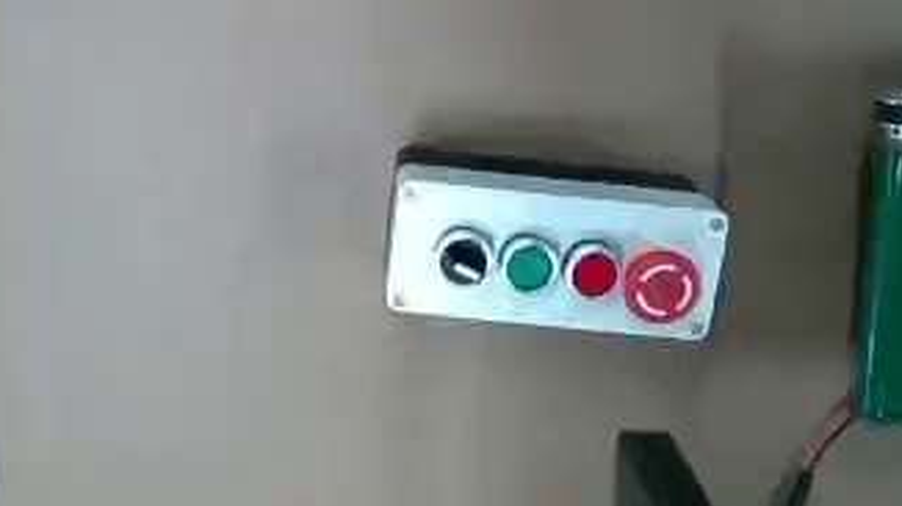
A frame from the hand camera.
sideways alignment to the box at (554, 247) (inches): 4 right
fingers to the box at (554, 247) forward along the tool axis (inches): 15
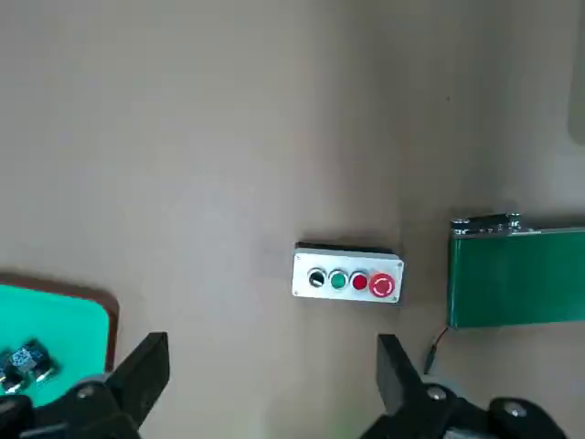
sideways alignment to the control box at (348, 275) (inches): 3 right
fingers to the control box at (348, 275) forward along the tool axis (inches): 15
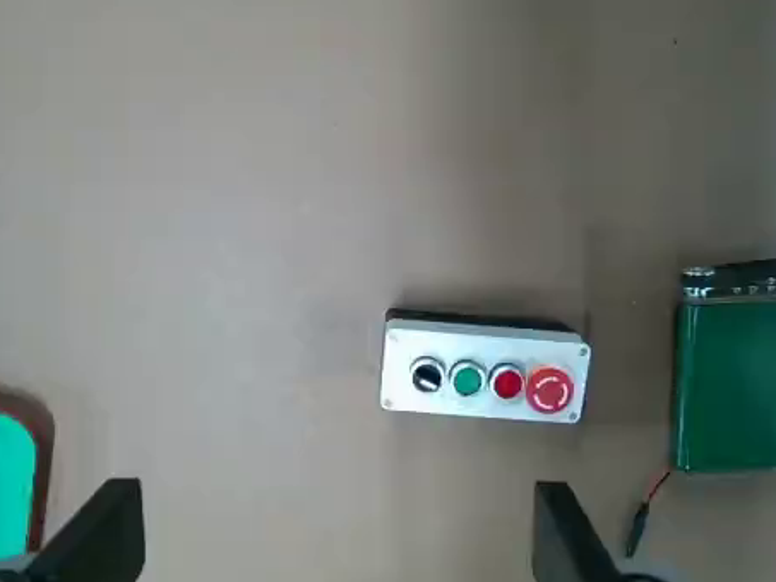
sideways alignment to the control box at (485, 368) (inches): 4 right
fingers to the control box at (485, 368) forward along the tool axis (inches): 15
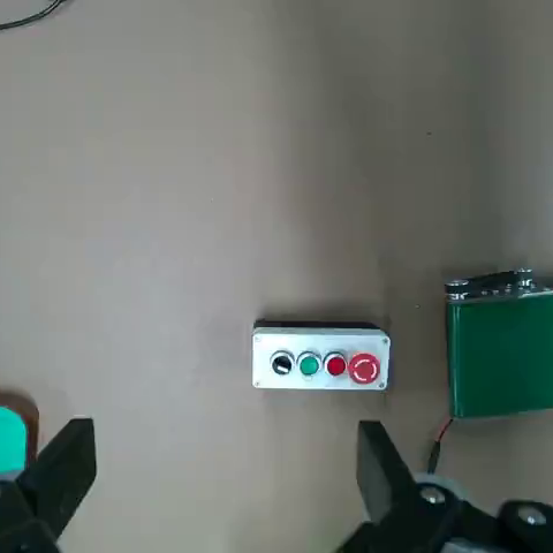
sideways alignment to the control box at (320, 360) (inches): 3 right
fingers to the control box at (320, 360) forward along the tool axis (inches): 15
